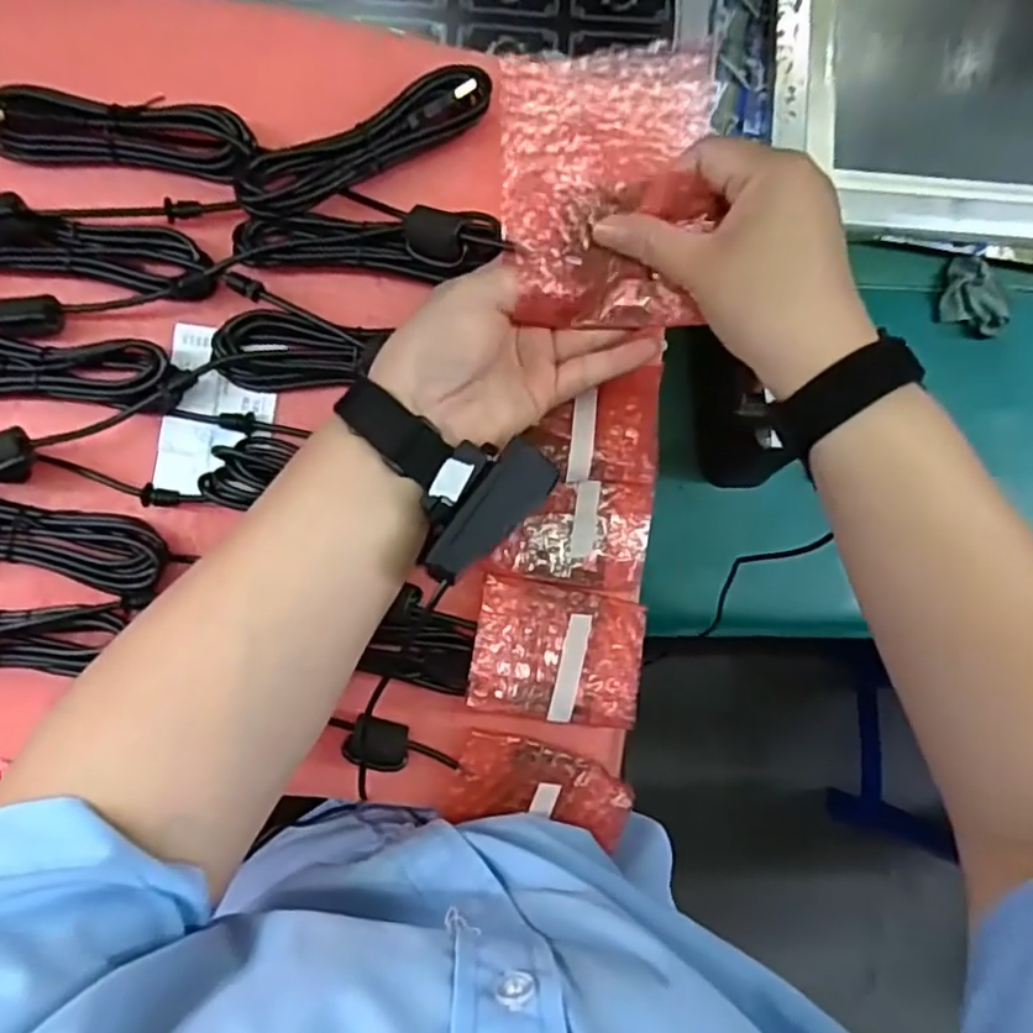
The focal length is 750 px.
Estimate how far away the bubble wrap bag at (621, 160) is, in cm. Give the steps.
Edge pixels: (610, 50), (610, 327)
Physical size ≈ 13.1 cm
Apparent size = 327 - 50 = 277 px
Distance = focal length × physical size / apparent size = 750 × 13.1 / 277 = 35.5 cm
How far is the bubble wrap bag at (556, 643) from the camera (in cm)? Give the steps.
Edge pixels: (475, 640), (641, 667)
Physical size ≈ 9.1 cm
Apparent size = √((641 - 475)² + (667 - 640)²) = 168 px
Distance = focal length × physical size / apparent size = 750 × 9.1 / 168 = 40.6 cm
